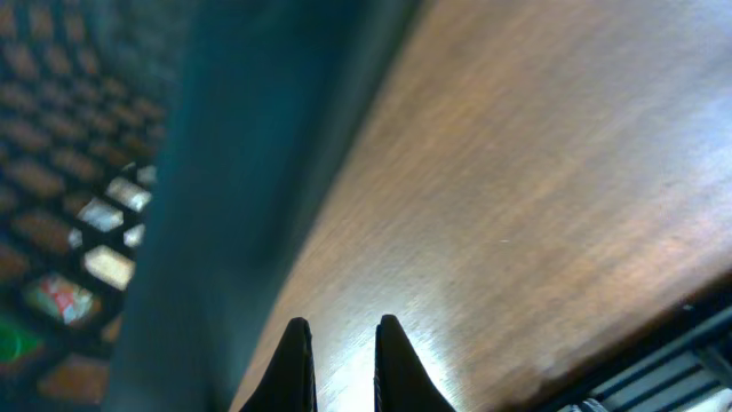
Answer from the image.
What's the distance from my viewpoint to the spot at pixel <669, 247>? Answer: The depth is 286mm.
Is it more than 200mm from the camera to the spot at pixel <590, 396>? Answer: Yes.
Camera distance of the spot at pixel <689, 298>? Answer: Roughly 295mm.
